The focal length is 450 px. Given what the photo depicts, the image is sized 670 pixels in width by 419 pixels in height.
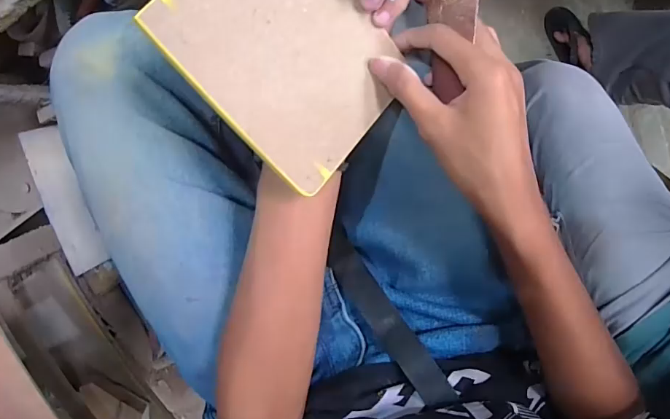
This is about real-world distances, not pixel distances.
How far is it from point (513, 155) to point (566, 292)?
0.336ft

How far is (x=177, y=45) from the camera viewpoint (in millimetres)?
200

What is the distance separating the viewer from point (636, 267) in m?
0.406

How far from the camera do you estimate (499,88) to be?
0.227 m

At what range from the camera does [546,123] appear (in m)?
0.441

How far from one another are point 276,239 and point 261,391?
0.356 ft

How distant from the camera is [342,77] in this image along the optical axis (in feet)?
0.831

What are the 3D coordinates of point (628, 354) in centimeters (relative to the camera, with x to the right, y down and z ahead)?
(32.7, 16.6, 40.8)

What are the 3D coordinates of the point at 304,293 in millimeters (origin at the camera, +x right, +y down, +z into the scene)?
(-21, 57, 299)

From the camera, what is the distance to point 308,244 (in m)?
0.292

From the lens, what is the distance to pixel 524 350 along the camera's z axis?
0.349 m

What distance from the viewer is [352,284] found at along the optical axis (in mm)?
351

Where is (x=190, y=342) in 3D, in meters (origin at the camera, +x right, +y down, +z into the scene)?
(-0.113, 0.102, 0.324)

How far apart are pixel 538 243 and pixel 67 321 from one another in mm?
668

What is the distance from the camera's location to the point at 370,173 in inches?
13.58
